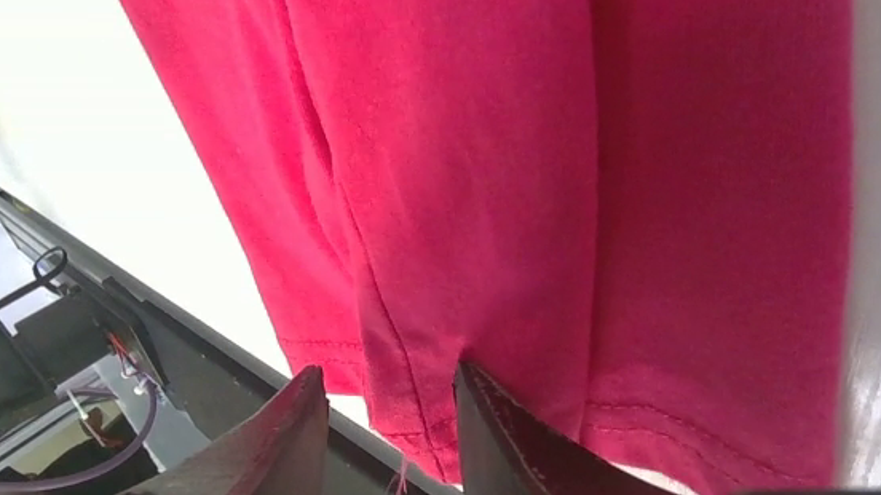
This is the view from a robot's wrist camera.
### The gripper tips — how far from the red cloth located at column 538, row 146? Measure in inches. Number only.
2.8

